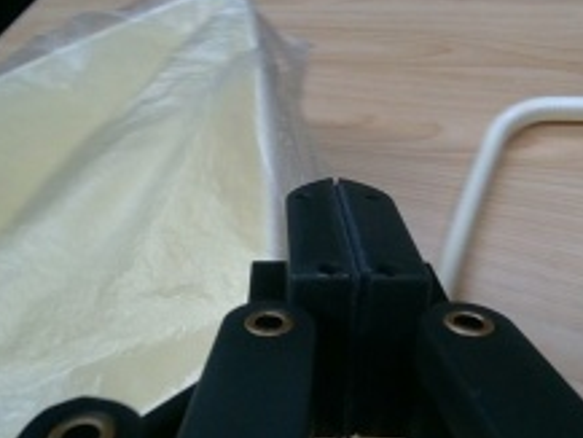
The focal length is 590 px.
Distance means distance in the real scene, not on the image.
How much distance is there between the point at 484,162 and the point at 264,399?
0.25 metres

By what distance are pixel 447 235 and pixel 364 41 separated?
0.557ft

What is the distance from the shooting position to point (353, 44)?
1.283 feet

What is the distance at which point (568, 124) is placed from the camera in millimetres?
291

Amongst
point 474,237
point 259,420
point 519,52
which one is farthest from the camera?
point 519,52

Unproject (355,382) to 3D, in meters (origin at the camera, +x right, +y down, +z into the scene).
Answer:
(0.009, 0.023, 0.084)

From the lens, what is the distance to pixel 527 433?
5.6 cm

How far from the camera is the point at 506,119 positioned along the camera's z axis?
295mm

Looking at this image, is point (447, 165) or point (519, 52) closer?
point (447, 165)

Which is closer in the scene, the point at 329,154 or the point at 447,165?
the point at 447,165

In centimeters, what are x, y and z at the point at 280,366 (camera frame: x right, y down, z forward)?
(-0.1, 1.6, 6.6)

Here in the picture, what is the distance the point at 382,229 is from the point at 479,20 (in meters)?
0.31

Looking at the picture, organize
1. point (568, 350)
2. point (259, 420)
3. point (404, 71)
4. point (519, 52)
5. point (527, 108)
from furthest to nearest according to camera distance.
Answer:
point (404, 71) > point (519, 52) > point (527, 108) > point (568, 350) > point (259, 420)

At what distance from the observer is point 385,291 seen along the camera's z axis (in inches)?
3.13

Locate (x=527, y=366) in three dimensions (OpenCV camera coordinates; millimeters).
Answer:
(26, 16, 66)

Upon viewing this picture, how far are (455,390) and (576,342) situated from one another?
19.3 centimetres

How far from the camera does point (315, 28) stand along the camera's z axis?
1.371 feet

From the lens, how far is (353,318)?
8.2 cm

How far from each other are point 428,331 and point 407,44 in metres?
0.33

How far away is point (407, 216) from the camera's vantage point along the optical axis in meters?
0.29

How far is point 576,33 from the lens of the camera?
12.75 inches

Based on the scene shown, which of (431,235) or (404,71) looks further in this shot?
(404,71)

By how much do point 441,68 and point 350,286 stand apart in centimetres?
29.5
